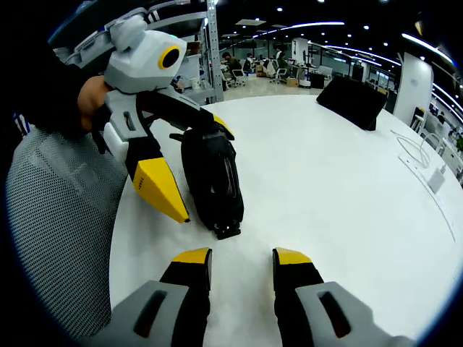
> Report the depth value at the tape measure.
Estimated at 12.1 centimeters.
> How long is the tape measure?
My estimate is 10.5 centimeters.
